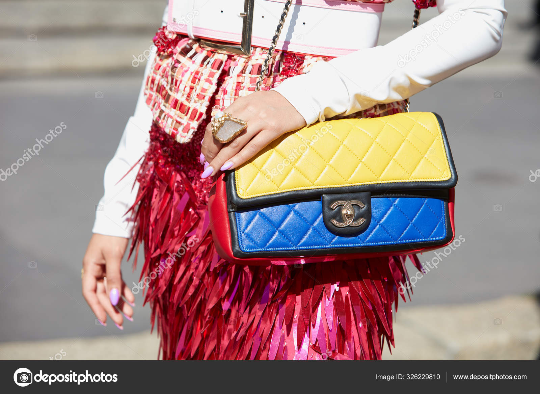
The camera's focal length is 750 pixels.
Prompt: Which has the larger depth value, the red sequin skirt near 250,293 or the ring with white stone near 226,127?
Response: It's the red sequin skirt.

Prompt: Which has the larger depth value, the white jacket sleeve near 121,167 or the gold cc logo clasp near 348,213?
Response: It's the white jacket sleeve.

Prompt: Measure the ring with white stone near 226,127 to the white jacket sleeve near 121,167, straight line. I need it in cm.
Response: I'd say 33.9 centimetres.

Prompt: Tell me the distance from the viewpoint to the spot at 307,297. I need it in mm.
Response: It's roughly 965 millimetres from the lens.

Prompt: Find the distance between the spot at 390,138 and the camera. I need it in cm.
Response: Roughly 93.1 centimetres.

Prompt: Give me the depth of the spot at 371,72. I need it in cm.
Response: Maybe 89.1 centimetres.

